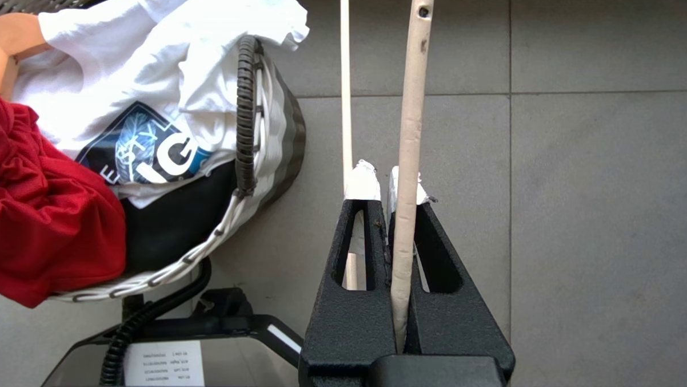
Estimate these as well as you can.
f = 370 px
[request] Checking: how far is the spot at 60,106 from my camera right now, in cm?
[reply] Maybe 37.6 cm.
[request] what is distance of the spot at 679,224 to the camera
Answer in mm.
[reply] About 642 mm from the camera.
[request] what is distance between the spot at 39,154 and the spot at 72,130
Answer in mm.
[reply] About 36 mm.
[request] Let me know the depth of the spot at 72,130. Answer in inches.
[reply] About 13.8 in.
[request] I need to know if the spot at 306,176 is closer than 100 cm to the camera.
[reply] yes
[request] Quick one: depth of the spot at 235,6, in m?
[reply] Approximately 0.322 m.
